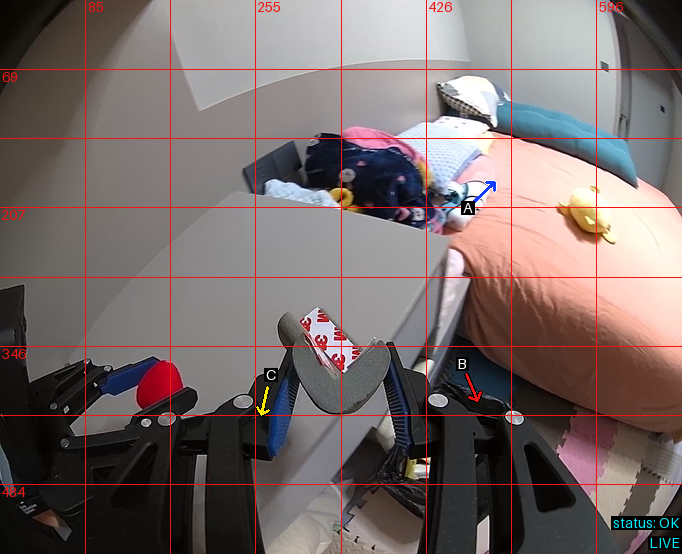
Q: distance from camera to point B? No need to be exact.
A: 63 centimeters
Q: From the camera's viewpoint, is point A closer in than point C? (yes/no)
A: no
